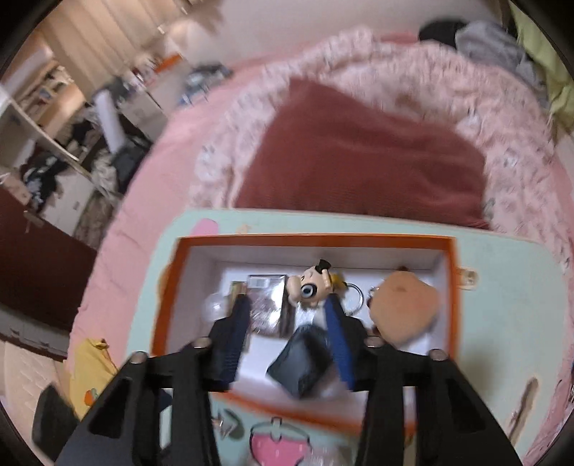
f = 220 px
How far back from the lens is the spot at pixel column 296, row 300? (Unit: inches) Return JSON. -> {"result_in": 7.3}
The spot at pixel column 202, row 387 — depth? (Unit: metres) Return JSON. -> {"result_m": 0.055}
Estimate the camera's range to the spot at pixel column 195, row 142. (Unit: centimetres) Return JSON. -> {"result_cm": 77.5}
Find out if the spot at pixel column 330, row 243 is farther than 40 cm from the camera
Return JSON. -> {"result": false}
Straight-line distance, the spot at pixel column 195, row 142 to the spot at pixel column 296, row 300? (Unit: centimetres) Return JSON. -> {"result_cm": 84.0}
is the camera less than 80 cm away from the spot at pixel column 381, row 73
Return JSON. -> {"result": true}
